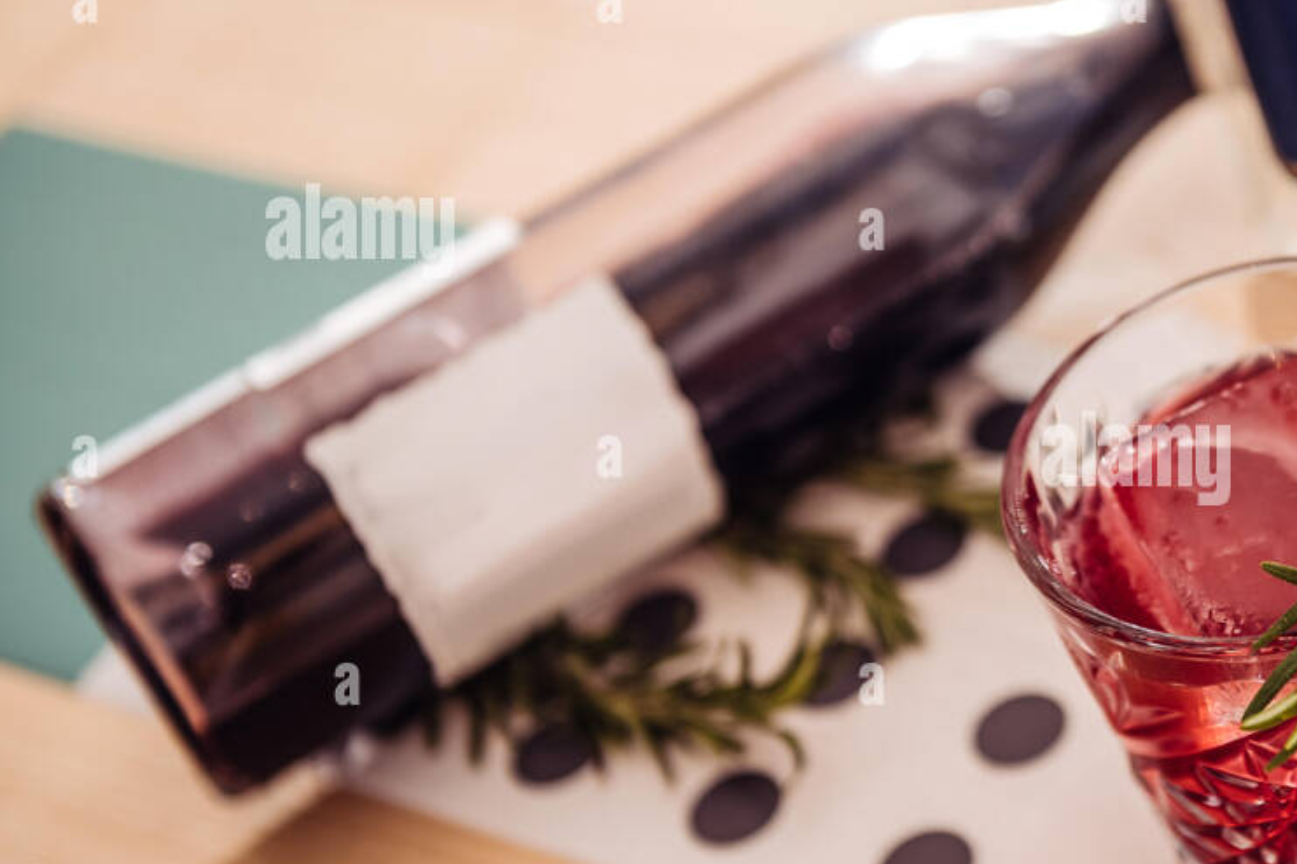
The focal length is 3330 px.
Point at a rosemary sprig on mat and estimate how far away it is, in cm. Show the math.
Location: (721, 672)
Opposite edges: (471, 758), (993, 490)
Apparent size = sqrt((993 - 471)^2 + (758 - 490)^2) = 587 px
Real size ≈ 10.7 cm
Depth = focal length * real size / apparent size = 3330 * 10.7 / 587 = 60.7 cm
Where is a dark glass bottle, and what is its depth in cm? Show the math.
Location: (721, 284)
Opposite edges: (112, 628), (1175, 37)
Apparent size = sqrt((1175 - 112)^2 + (628 - 37)^2) = 1216 px
Real size ≈ 22.1 cm
Depth = focal length * real size / apparent size = 3330 * 22.1 / 1216 = 60.5 cm
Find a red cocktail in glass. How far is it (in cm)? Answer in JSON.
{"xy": [1201, 602], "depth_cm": 49.3}
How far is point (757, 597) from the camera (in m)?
0.614
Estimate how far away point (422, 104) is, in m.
0.721
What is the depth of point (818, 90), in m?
0.625
